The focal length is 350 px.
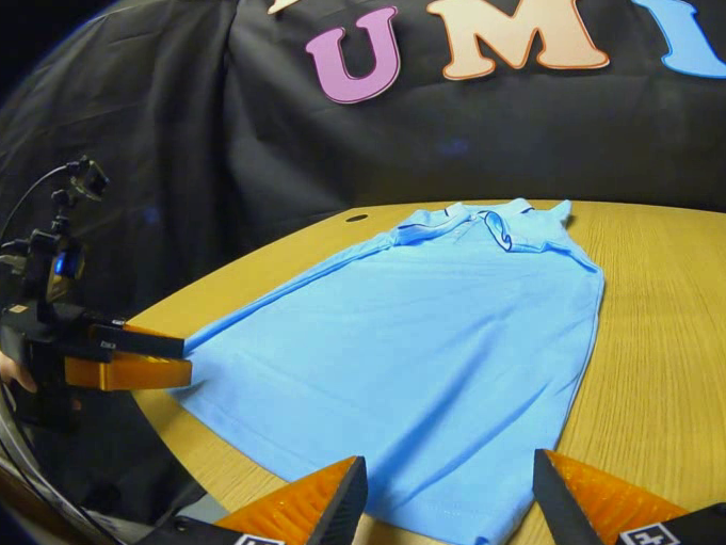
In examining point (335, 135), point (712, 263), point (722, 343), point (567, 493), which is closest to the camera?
point (567, 493)

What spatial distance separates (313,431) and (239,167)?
1026 millimetres

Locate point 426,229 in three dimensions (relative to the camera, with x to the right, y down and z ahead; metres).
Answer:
(0.099, -0.078, 0.534)

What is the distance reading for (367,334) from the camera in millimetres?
296

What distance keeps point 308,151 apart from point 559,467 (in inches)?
41.52

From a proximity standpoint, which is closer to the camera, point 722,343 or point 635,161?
point 722,343

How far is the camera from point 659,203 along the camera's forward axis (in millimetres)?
503

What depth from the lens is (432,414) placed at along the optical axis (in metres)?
0.183

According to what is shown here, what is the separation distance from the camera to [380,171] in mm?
895

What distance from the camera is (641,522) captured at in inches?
1.83

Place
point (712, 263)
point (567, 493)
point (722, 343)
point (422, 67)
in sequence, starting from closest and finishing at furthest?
point (567, 493) → point (722, 343) → point (712, 263) → point (422, 67)

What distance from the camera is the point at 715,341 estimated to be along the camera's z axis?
142 mm

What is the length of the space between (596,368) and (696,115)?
27.26 inches

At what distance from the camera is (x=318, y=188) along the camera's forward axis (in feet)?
3.296

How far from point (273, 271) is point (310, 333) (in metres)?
0.276

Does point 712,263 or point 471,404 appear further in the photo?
point 712,263

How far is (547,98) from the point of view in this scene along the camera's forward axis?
0.564 meters

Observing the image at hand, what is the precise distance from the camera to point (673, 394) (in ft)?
0.410

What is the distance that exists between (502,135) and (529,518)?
0.776m

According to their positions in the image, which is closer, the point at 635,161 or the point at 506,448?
the point at 506,448

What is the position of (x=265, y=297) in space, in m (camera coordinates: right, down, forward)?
(-0.127, 0.032, 0.430)

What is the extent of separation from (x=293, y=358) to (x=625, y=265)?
0.361 m

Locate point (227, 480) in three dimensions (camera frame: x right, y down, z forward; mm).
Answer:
(-96, 139, 165)
